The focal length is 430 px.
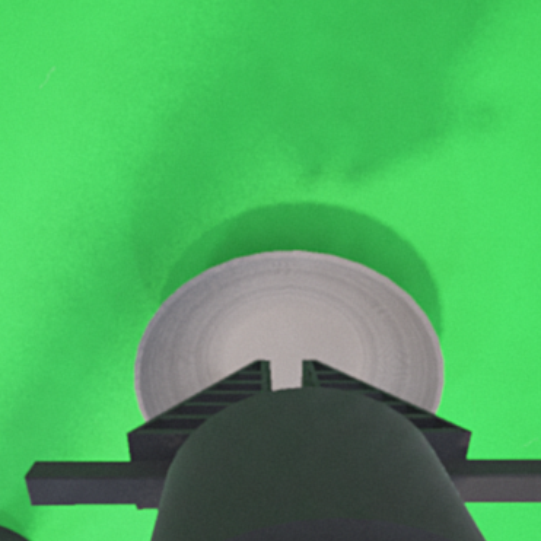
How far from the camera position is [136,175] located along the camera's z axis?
225 millimetres

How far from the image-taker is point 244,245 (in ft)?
0.786

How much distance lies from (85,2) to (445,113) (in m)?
0.170

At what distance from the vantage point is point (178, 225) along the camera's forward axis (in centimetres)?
23.5

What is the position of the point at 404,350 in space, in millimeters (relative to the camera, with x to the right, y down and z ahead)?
(76, 47, 243)

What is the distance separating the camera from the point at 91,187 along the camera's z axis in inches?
8.97

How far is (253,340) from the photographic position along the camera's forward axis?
0.259m

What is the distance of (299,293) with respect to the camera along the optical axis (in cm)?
24.5

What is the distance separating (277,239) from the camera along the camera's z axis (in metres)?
0.238

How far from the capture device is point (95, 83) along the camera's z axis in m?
0.209

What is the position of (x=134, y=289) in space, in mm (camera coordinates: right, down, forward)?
(-80, 12, 250)
